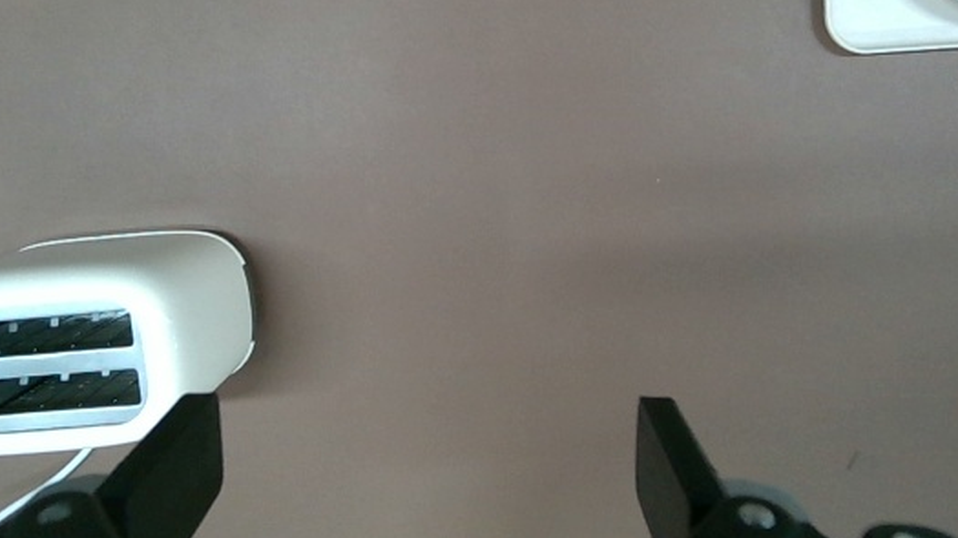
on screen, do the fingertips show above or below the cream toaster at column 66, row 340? Below.
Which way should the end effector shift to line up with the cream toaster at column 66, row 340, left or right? Left.
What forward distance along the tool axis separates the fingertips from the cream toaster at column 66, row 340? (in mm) About 330 mm.
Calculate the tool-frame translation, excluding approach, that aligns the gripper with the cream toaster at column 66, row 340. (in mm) 280 mm to the left, 87 mm down.
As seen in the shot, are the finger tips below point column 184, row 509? No.
